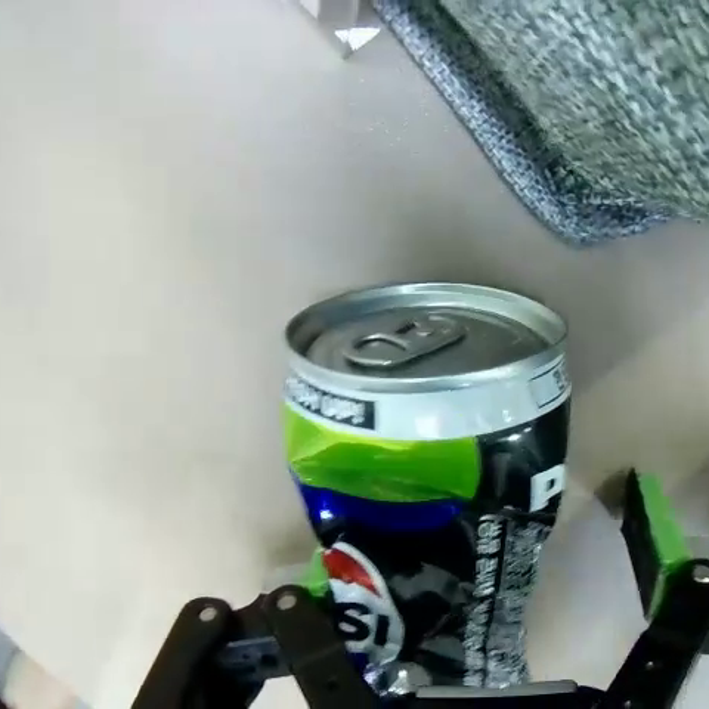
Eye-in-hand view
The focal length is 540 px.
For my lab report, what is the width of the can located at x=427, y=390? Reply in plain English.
My estimate is 43 millimetres.

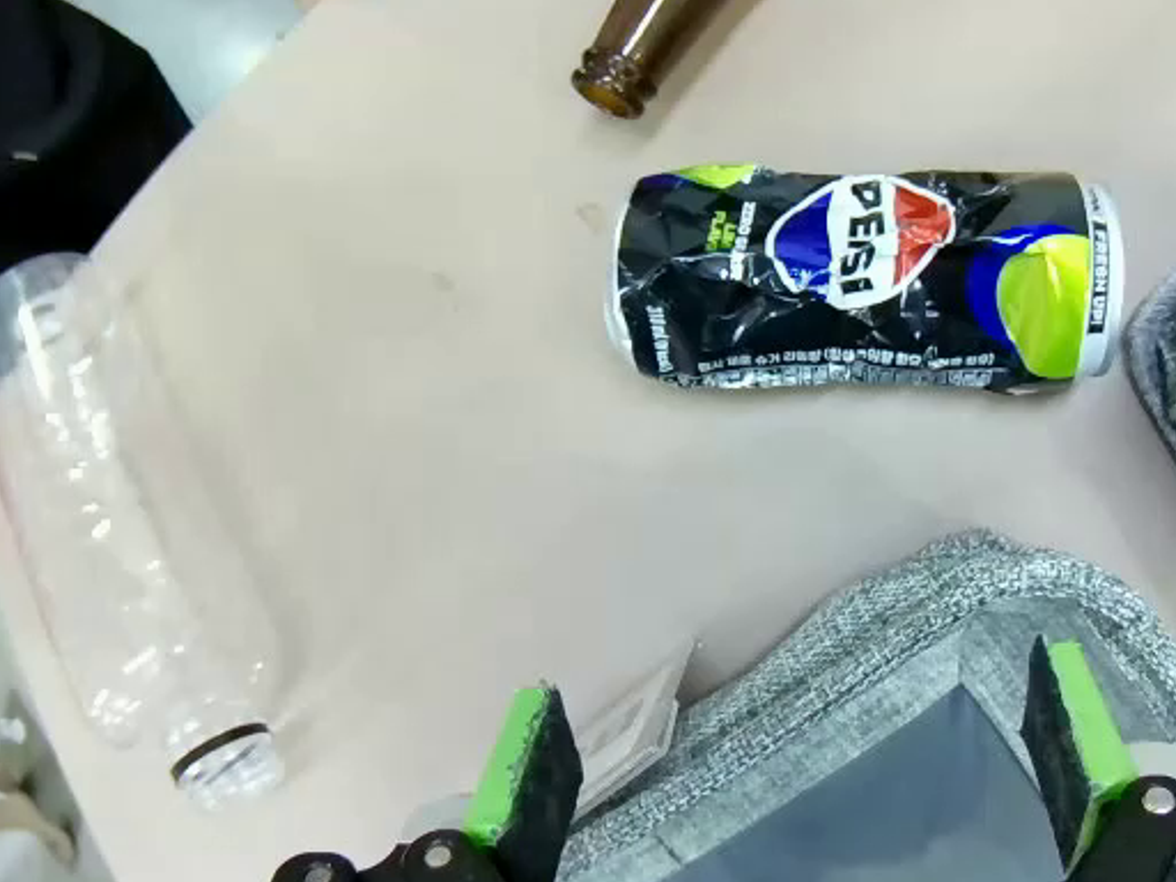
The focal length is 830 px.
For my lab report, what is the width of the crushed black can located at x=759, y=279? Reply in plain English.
My estimate is 55 millimetres.

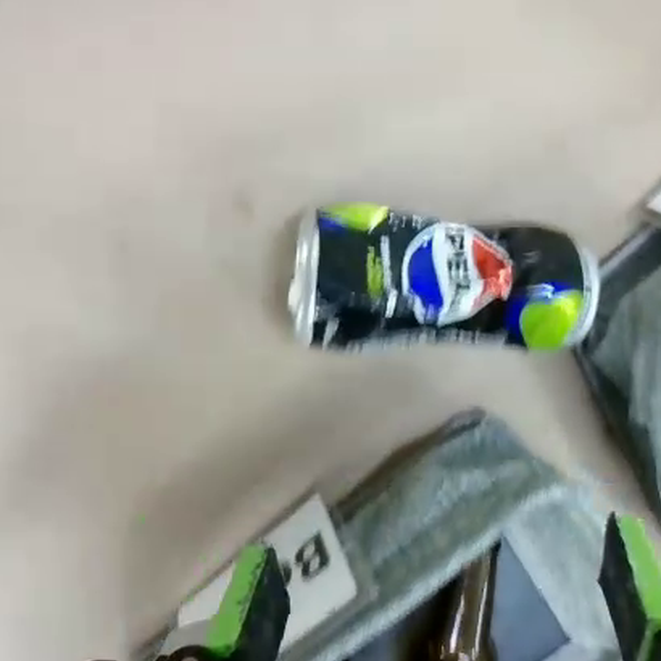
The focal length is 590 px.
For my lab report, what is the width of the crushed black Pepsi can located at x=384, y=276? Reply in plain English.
My estimate is 52 millimetres.

